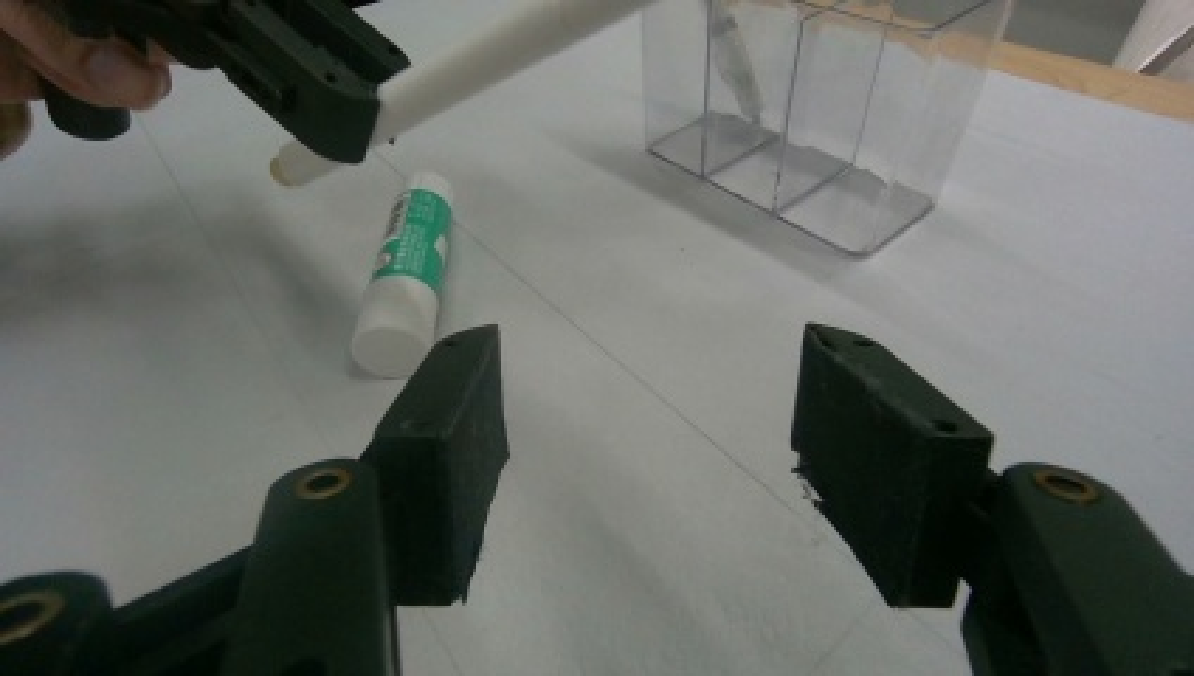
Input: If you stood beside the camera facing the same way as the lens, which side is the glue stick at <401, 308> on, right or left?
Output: left
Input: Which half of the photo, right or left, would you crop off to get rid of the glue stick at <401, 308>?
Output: left
